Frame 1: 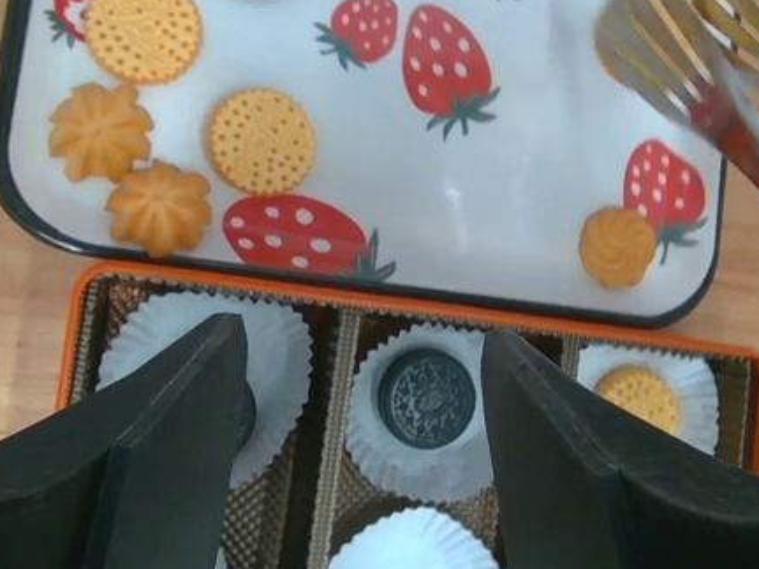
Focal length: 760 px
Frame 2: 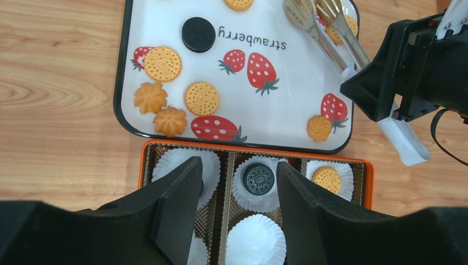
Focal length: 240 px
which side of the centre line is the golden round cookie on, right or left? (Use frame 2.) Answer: Left
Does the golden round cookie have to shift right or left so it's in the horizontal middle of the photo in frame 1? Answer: Right
